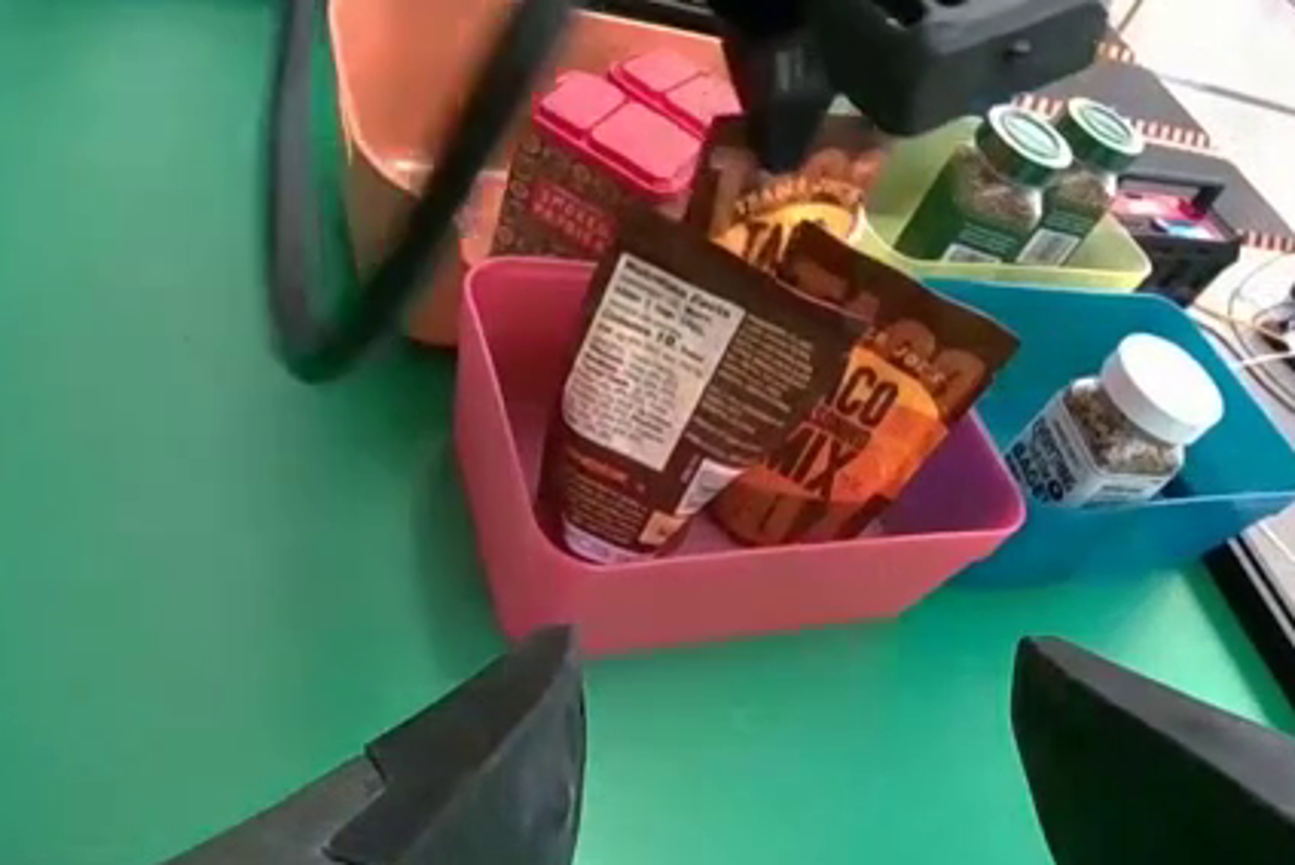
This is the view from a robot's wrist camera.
[request] If the photo were rotated 180 degrees, which side of the packet at [713, 353] would the white-capped jar be on, left or right?
[reply] Left.
[request] Pushing the white-capped jar rightward: does that bring it nearer the image centre?
[reply] No.
